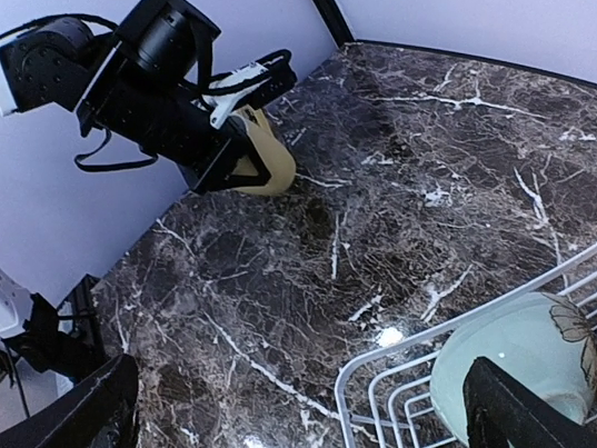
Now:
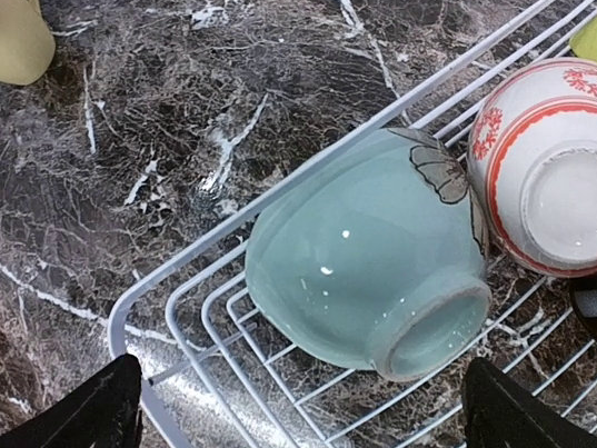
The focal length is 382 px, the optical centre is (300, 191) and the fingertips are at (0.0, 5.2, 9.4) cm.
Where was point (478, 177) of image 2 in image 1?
out of view
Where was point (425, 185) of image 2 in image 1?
[555, 328]
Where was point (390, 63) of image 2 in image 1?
[563, 251]
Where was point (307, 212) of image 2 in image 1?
[478, 338]
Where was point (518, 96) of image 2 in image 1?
out of view
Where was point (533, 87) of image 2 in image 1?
out of view
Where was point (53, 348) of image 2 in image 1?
[246, 405]
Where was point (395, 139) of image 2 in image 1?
[544, 299]
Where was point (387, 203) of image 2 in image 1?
[529, 336]
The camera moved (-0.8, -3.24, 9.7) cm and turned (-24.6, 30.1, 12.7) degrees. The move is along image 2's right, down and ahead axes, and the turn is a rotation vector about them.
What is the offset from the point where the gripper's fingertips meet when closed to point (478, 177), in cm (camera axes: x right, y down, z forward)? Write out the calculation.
Match in image 1: out of view, so can't triangulate
Depth: about 16.5 cm
Right of the camera: about 8.3 cm
Down from the camera: about -0.7 cm
From the fingertips = (right, down, depth) - fingertips = (8.3, -0.7, 16.5) - (0.0, 5.2, 9.4) = (8.3, -5.9, 7.1) cm
Would closing now pinch that exact spot? no
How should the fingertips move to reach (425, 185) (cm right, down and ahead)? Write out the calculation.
Match in image 1: (555, 328)
Lens distortion: too large to triangulate
Depth: about 13.4 cm
Right of the camera = (x - centre x) * depth / focal length = (425 - 300) * 13.4 / 382 = 4.4 cm
Down from the camera = (y - centre y) * depth / focal length = (185 - 191) * 13.4 / 382 = -0.2 cm
From the fingertips = (right, down, depth) - fingertips = (4.4, -0.2, 13.4) - (0.0, 5.2, 9.4) = (4.4, -5.4, 4.0) cm
Would closing now pinch that exact spot? no
